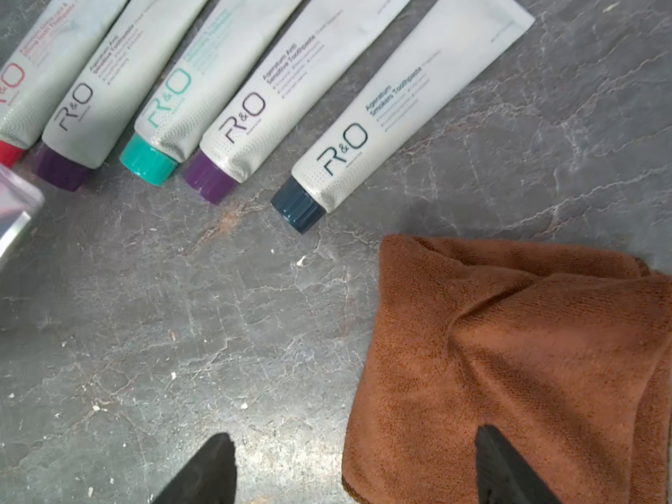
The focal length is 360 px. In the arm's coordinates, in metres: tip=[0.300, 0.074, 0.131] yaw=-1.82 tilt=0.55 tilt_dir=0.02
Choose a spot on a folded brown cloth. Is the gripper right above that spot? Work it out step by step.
Folded brown cloth: pixel (539, 350)
Where the gripper would land: (382, 380)
Gap right in the image ≈ 0.076 m
Gap up in the image ≈ 0.017 m
Image right, in the arm's axes = (cos(yaw), sin(yaw)) = (cos(-1.82), sin(-1.82)) = (-0.247, -0.969)
Image up, in the arm's axes = (-sin(yaw), cos(yaw)) = (0.969, -0.247)
Move = gap right * image right + gap up * image up = 0.076 * (-0.247, -0.969) + 0.017 * (0.969, -0.247) = (-0.002, -0.078) m
Goal = tip + move = (0.300, 0.074) + (-0.002, -0.078) = (0.298, -0.004) m
Length of the move = sqrt((-0.002)^2 + (-0.078)^2) = 0.078 m
Lined up (within 0.02 m)? 0.078 >= 0.02, so no
